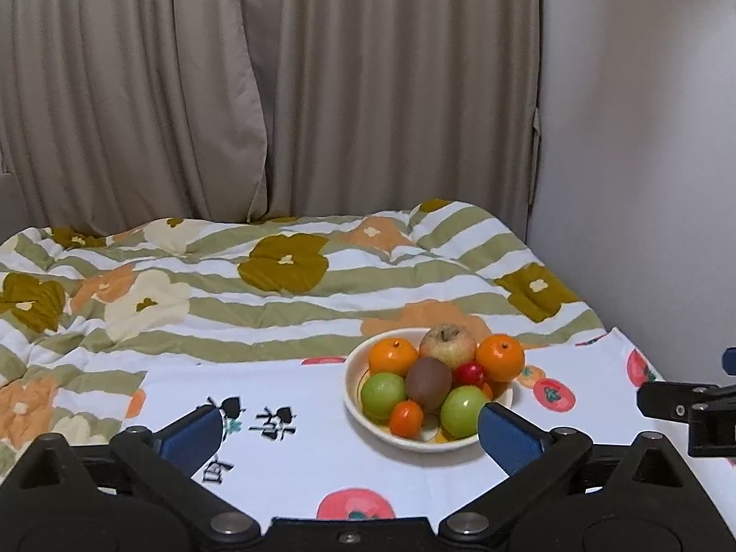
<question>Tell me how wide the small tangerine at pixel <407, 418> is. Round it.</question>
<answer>3 cm.</answer>
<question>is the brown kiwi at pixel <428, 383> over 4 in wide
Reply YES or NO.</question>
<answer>NO.</answer>
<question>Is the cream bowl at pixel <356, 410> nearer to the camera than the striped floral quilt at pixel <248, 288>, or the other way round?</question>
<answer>The cream bowl.</answer>
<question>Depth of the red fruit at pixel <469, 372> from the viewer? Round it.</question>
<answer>42 cm.</answer>
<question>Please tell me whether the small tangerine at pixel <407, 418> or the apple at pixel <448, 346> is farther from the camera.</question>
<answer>The apple.</answer>
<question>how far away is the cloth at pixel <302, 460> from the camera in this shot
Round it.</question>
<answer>40 cm.</answer>
